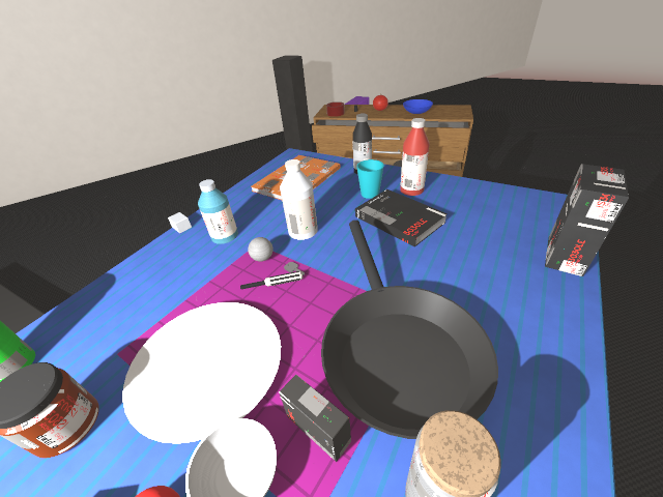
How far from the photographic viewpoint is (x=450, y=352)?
0.50m

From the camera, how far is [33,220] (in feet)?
7.24

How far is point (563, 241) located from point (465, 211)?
235mm

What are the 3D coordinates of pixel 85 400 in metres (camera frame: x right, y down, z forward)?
(-0.332, 0.205, 0.445)

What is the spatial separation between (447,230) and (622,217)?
5.480ft

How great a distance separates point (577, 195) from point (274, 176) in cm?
72.6

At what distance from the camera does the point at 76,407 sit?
0.43 meters

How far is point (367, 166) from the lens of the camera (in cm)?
86.3

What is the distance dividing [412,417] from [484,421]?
91 mm

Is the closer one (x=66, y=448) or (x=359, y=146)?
(x=66, y=448)

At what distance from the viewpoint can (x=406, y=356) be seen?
50.0cm

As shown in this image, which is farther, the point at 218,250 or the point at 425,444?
the point at 218,250

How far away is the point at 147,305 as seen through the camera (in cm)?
62.6

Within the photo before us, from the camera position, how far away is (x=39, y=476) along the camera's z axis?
16.29 inches

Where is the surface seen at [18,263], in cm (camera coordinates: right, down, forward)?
(-175.4, 8.4, 184.8)

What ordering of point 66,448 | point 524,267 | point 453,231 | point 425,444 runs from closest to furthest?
point 425,444 → point 66,448 → point 524,267 → point 453,231

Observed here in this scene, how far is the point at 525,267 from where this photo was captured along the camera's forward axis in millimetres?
632

